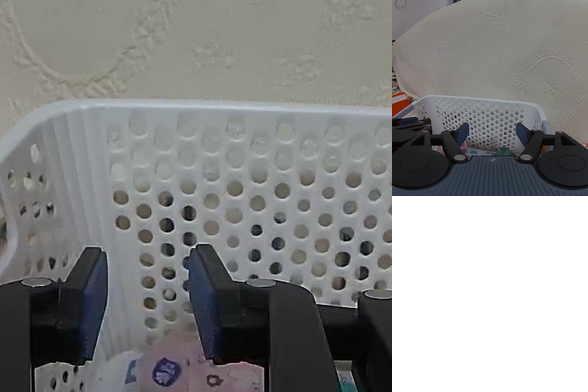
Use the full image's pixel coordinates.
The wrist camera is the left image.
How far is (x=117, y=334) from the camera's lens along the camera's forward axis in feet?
1.066

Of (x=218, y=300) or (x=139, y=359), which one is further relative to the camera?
(x=139, y=359)

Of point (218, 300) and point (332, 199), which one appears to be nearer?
point (218, 300)

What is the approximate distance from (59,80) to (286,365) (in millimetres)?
371

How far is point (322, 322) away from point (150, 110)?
0.182 metres

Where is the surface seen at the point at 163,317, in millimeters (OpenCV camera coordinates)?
(-18, 71, 314)

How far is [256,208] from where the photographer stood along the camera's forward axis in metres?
0.277

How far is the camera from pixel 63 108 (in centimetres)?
25.7

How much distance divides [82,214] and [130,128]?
55 mm

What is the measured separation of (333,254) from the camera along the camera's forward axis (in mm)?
279

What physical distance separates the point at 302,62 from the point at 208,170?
111mm

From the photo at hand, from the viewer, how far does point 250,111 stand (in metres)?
0.250

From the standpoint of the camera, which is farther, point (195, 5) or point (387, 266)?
point (195, 5)

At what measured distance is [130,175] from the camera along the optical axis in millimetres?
276

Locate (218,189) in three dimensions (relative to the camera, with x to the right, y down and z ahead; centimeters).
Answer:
(1.2, -0.3, 27.3)

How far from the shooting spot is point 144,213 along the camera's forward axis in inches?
11.40

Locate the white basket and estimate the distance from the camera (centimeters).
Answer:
(349,123), 24.4 centimeters

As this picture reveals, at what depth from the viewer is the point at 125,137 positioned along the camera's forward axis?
0.265m
